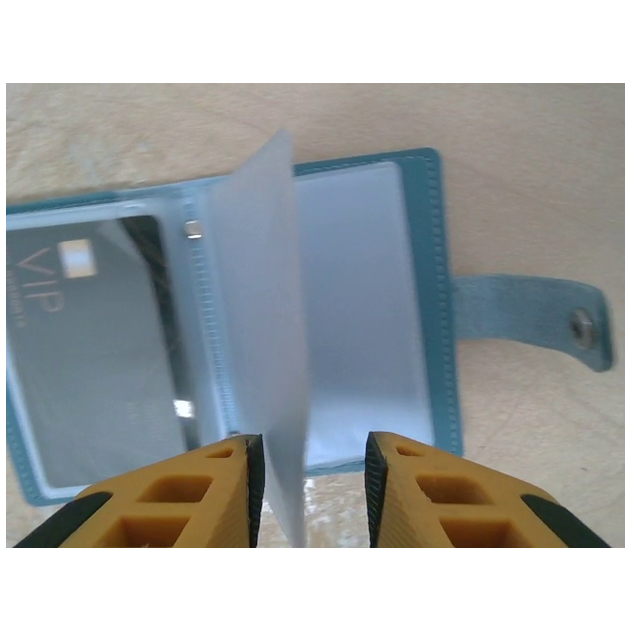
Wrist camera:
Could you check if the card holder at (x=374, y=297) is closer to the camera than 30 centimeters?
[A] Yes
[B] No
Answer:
A
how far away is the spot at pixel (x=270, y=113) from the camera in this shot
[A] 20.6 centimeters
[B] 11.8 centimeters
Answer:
B
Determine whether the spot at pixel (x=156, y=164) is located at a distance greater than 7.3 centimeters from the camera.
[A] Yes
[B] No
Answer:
A
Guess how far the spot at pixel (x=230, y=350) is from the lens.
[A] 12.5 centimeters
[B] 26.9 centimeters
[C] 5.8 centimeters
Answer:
A
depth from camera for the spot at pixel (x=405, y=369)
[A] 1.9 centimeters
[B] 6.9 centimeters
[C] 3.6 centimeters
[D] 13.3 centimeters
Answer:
D
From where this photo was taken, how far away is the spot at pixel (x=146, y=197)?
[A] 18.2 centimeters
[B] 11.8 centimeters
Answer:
B
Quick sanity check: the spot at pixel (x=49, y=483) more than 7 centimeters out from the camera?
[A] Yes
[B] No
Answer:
A
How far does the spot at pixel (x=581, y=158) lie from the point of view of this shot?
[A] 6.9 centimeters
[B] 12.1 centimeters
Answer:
B
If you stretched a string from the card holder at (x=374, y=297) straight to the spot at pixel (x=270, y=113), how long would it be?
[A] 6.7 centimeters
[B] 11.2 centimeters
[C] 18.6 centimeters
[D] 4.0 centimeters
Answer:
A
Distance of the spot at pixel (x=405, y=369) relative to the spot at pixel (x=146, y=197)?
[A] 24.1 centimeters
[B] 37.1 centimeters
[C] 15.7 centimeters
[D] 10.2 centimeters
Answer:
D
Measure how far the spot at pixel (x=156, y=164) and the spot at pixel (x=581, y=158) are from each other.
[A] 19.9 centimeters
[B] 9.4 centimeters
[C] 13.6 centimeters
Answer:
C
